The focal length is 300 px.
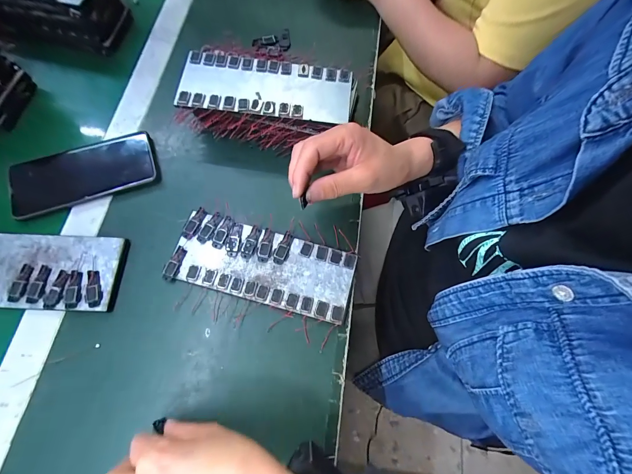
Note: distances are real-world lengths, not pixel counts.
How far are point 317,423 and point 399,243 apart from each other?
0.872ft

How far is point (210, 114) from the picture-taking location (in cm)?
34.3

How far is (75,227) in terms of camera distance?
0.352 metres

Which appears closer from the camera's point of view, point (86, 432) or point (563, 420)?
point (563, 420)

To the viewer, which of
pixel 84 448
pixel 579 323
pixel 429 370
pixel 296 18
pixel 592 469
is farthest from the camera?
pixel 296 18

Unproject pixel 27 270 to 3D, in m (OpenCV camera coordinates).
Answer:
(-0.311, 0.036, 0.323)

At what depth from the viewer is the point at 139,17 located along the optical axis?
45.9 cm

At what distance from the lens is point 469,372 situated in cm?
25.7

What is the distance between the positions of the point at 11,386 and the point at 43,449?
2.71 inches

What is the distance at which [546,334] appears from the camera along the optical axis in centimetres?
19.9

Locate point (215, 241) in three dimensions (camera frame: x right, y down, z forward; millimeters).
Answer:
(-114, 5, 341)

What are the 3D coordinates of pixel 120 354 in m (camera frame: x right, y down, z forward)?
(-0.202, 0.122, 0.311)

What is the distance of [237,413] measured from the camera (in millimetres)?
295

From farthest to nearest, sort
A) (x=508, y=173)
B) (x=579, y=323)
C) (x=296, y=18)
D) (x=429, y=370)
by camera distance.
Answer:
(x=296, y=18) → (x=429, y=370) → (x=508, y=173) → (x=579, y=323)

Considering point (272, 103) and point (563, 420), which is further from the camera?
point (272, 103)

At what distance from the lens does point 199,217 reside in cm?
34.8

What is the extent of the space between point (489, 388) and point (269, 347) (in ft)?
0.655

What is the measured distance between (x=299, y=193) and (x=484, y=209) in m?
0.160

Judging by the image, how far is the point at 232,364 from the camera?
309mm

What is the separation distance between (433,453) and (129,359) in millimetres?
952

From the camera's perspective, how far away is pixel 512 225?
0.239 m

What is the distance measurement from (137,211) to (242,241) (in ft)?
0.447

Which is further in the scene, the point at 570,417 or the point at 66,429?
the point at 66,429
